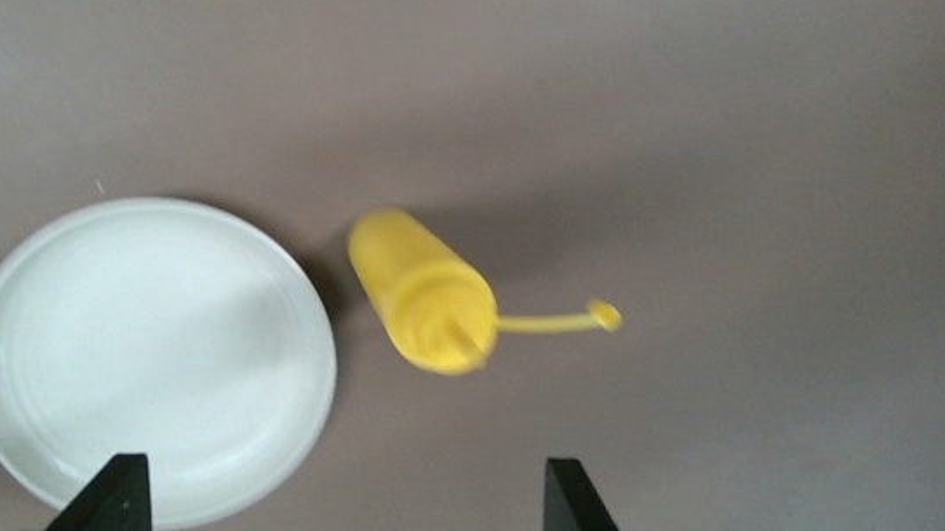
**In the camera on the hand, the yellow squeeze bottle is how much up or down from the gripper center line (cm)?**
up 1.0cm

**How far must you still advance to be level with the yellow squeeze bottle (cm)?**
13.9cm

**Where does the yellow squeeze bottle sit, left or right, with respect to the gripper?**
right

